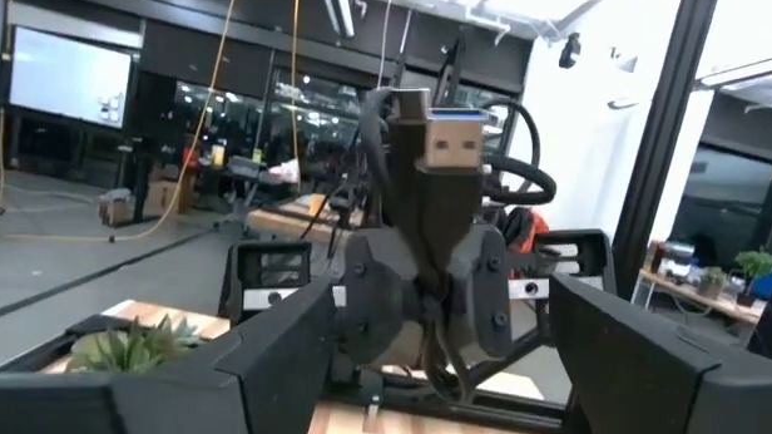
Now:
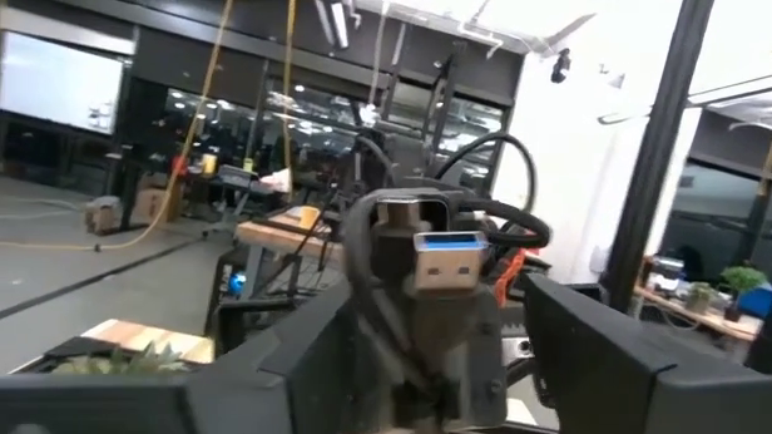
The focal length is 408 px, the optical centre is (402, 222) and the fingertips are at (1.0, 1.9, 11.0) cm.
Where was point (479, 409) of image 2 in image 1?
[484, 338]
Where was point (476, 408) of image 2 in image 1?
[482, 336]
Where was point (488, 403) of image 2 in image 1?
[492, 332]
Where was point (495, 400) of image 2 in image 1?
[499, 330]
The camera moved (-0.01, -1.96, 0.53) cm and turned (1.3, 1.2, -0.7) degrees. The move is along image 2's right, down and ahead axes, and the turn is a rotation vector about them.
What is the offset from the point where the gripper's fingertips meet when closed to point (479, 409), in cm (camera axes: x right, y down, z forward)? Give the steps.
In image 1: (484, 338)
Lens distortion: small
Corrected for the turn = (484, 338) rotated by (-1.3, -1.2, 0.7) degrees = (474, 349)
Shift in y = 349 − 409 = -60 px
Pixels from centre = 349 − 222 = 127 px
Depth = (focal length × move down − pixels from centre × move ahead) / shift = (408 × (-1.96) − 127 × 0.53) / (-60) = (-799.68 − 67.31) / (-60) = -866.99 / (-60) = 14.4 cm
Right of the camera = (x − centre x) × depth / focal length = (479 − 402) × 14.4 / 408 = 2.7 cm
Down from the camera = (y − centre y) × depth / focal length = (409 − 222) × 14.4 / 408 = 6.6 cm
Offset = (right, down, depth) − fingertips = (2.7, 6.6, 14.4) − (1.0, 1.9, 11.0) = (1.7, 4.7, 3.4) cm
Between the fingers? no
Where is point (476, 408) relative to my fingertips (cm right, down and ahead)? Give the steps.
In image 1: (482, 336)
Lens distortion: small
Corrected for the turn = (482, 336) rotated by (-1.3, -1.2, 0.7) degrees = (472, 347)
Shift in y = 347 − 408 = -61 px
Pixels from centre = 347 − 222 = 125 px
Depth = (focal length × move down − pixels from centre × move ahead) / shift = (408 × (-1.96) − 125 × 0.53) / (-61) = (-799.68 − 66.25) / (-61) = -865.93 / (-61) = 14.2 cm
Right of the camera = (x − centre x) × depth / focal length = (476 − 402) × 14.2 / 408 = 2.6 cm
Down from the camera = (y − centre y) × depth / focal length = (408 − 222) × 14.2 / 408 = 6.5 cm
Offset = (right, down, depth) − fingertips = (2.6, 6.5, 14.2) − (1.0, 1.9, 11.0) = (1.6, 4.6, 3.2) cm
Between the fingers? no
